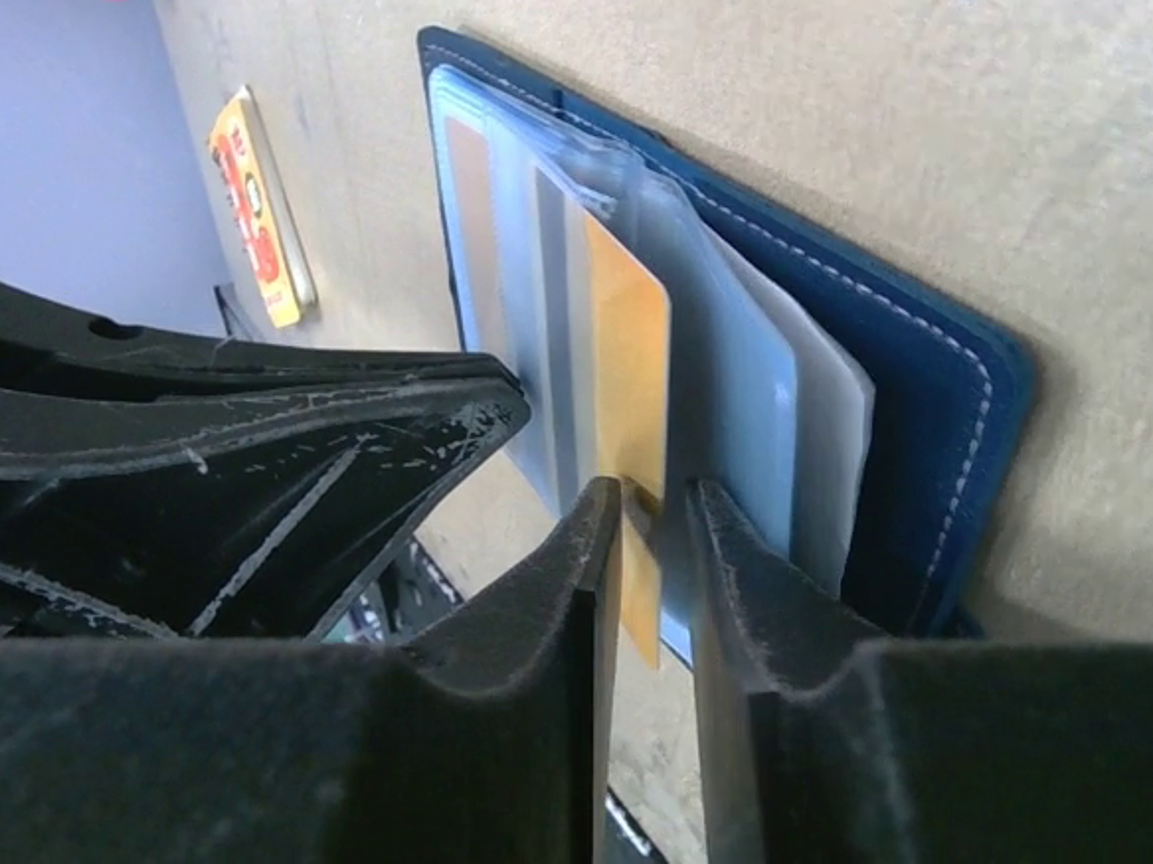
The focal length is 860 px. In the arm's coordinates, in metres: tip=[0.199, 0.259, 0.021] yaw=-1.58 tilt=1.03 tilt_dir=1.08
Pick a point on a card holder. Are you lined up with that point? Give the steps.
Card holder: at (946, 364)
Spot straight below the gripper: (653, 491)
Offset right in the picture ≈ 0.048 m
Offset up in the picture ≈ 0.040 m
Picture right, in the arm's axes = (cos(yaw), sin(yaw)) = (cos(-1.58), sin(-1.58)) = (-0.009, -1.000)
Picture up, in the arm's axes = (-sin(yaw), cos(yaw)) = (1.000, -0.009)
Move = offset right × picture right + offset up × picture up = 0.048 × (-0.009, -1.000) + 0.040 × (1.000, -0.009) = (0.040, -0.048) m
Target = tip + move = (0.199, 0.259) + (0.040, -0.048) = (0.239, 0.211) m
Distance to move = √(0.040² + (-0.048)²) = 0.062 m
Lined up (within 0.02 m)? 0.062 ≥ 0.02, so no
